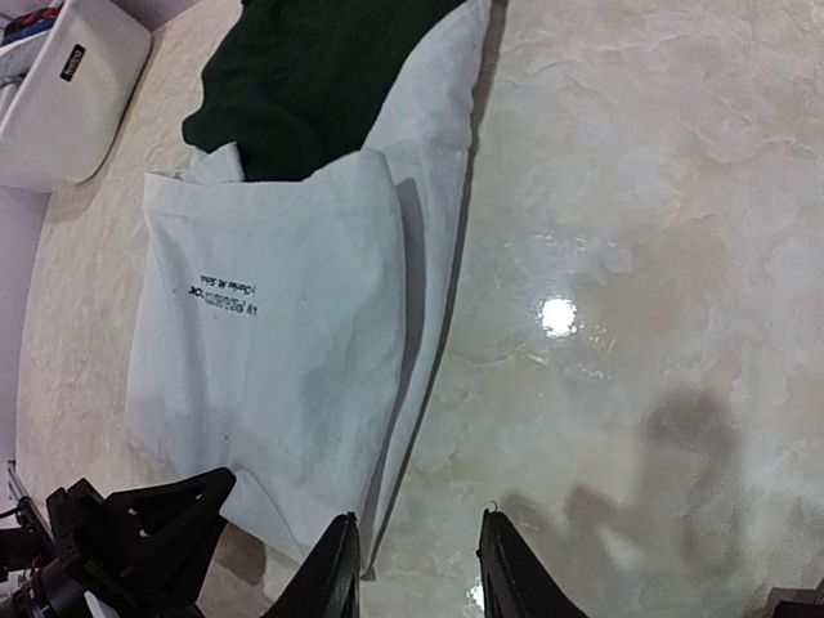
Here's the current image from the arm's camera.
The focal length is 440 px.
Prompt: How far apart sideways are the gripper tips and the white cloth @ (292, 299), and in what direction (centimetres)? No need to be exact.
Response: left by 6cm

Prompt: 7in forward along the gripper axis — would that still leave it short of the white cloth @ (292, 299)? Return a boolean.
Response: false

